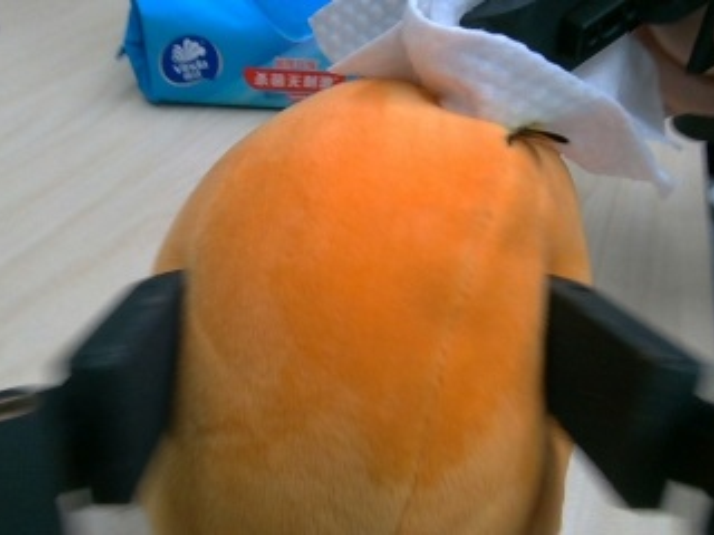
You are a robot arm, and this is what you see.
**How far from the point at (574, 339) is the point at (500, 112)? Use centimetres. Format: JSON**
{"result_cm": 5}

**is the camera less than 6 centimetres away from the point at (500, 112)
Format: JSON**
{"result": false}

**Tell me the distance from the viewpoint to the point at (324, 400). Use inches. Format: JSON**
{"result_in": 3}

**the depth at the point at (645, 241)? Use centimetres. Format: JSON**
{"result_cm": 27}

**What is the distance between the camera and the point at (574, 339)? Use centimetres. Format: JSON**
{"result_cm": 8}

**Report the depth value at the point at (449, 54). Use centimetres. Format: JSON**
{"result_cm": 10}

